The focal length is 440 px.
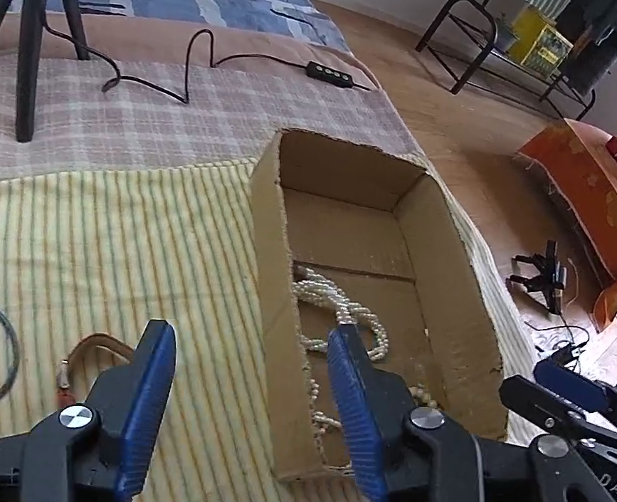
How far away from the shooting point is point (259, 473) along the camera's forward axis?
0.799ft

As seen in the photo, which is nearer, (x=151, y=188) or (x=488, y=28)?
(x=151, y=188)

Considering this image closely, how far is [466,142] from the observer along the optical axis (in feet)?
4.899

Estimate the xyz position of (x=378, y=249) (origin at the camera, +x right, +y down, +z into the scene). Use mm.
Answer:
(64, -1, 396)

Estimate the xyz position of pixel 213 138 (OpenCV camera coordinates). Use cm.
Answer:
(-8.7, -10.4, 39.1)

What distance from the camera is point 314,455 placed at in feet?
0.684

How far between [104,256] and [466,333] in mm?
284

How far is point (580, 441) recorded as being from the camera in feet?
0.529

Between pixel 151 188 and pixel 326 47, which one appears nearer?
pixel 151 188

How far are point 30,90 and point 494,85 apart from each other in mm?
2365

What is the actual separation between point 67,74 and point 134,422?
1.266 feet

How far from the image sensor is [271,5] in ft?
2.220

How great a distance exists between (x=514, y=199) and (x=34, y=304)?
4.996 ft

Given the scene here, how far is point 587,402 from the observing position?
224 mm

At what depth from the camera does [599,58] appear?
6.049 feet

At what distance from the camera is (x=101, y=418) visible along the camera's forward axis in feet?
0.244

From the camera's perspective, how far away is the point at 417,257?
40.2 centimetres

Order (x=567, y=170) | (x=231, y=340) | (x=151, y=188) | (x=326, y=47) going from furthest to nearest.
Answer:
(x=567, y=170)
(x=326, y=47)
(x=151, y=188)
(x=231, y=340)

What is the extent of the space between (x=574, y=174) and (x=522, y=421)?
137.8 cm

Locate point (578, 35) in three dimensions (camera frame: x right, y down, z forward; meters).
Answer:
(1.528, -1.117, 1.851)

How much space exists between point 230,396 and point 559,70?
97.37 inches

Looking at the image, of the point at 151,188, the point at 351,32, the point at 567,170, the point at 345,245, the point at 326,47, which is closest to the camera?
the point at 151,188

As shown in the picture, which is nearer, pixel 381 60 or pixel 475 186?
pixel 475 186
